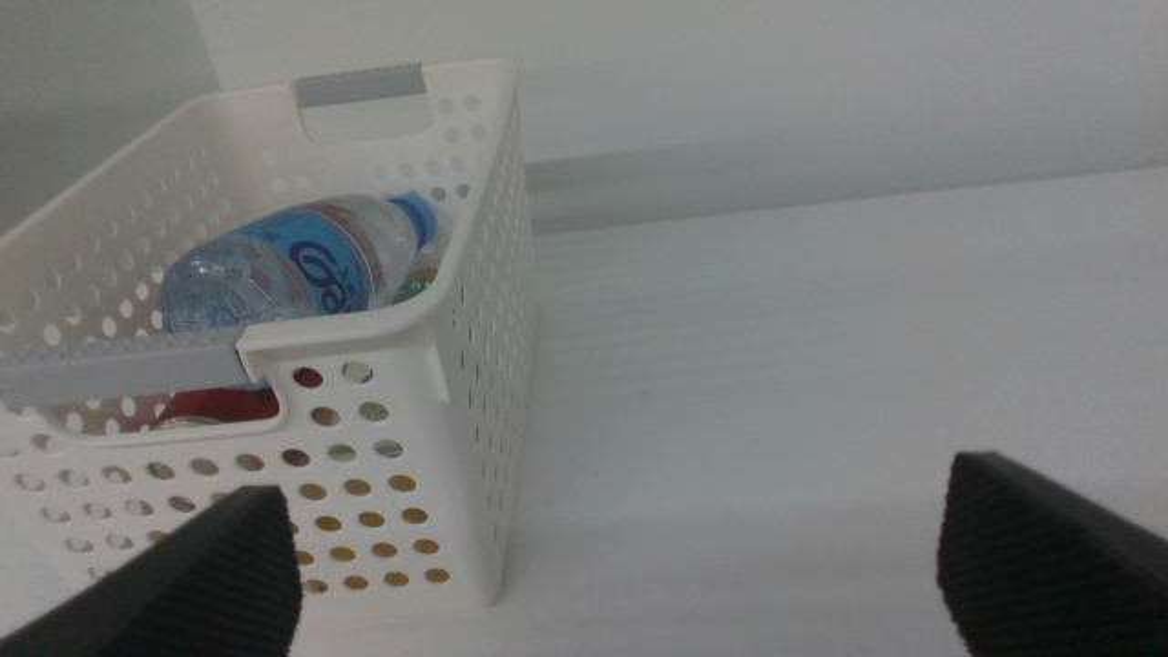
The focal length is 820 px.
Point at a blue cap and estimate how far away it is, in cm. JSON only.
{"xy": [415, 208], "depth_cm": 46.3}
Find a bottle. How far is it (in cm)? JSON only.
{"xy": [318, 261], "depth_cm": 35.1}
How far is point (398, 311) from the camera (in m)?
0.229
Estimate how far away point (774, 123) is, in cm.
59.4
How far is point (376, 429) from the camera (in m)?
0.257
